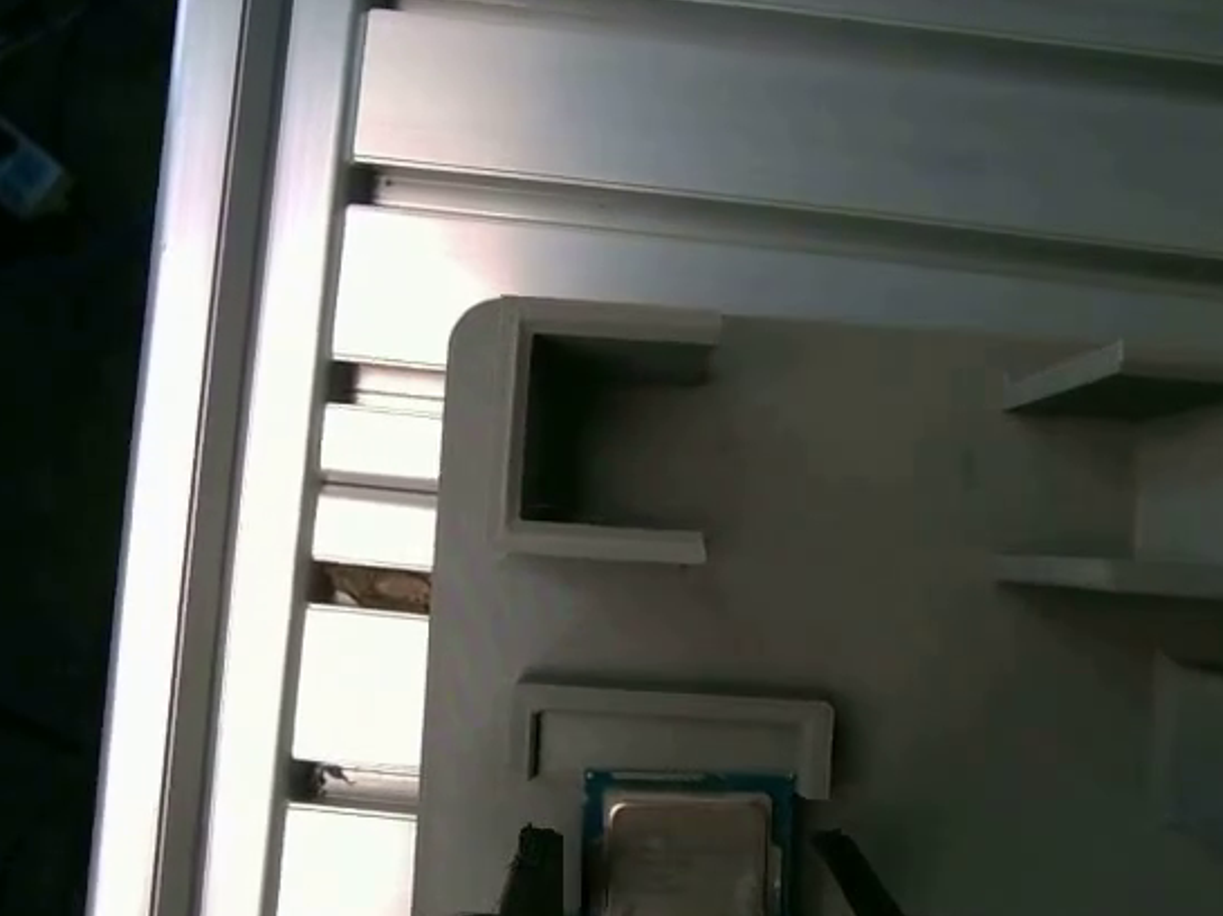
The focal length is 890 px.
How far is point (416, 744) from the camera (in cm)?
17.7
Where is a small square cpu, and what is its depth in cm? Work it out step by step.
Location: (683, 849)
Endpoints: (585, 871), (787, 876)
Size in the image = sqrt((787 - 585)**2 + (876 - 871)**2) = 202 px
Real size ~ 3.6 cm
Depth = focal length * real size / size in the image = 890 * 3.6 / 202 = 15.9 cm
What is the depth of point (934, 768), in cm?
17.1
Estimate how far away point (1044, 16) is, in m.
0.180
